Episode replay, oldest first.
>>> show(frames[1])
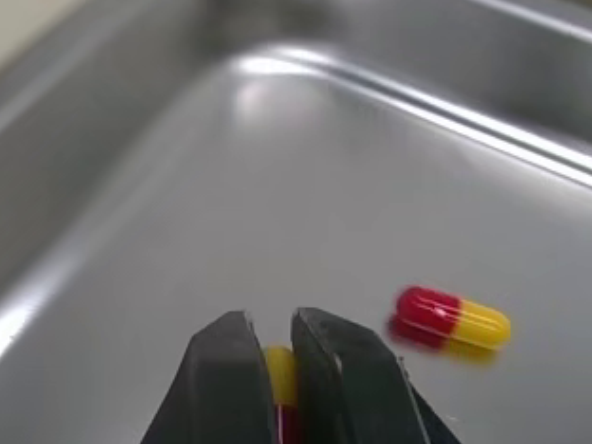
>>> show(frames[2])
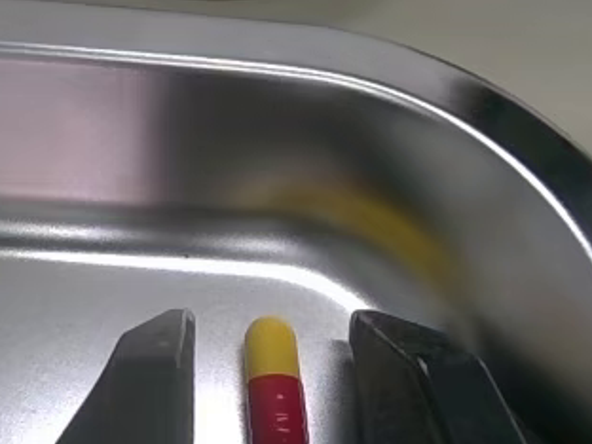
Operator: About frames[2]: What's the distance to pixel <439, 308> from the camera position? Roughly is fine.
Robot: 11 centimeters
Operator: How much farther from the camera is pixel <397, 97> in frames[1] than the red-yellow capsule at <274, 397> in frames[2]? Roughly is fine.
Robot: 8 centimeters
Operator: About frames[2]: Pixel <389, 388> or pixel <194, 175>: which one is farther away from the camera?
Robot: pixel <194, 175>
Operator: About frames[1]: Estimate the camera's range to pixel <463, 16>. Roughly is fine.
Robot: 17 centimeters
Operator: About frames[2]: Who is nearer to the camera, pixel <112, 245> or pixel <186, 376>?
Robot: pixel <186, 376>
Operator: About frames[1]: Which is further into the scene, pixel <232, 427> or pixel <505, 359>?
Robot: pixel <505, 359>
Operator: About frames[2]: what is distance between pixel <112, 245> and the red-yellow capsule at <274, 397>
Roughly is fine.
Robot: 3 centimeters
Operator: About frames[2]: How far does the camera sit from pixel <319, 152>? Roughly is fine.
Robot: 11 centimeters
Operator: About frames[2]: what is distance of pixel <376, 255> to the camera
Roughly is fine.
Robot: 11 centimeters
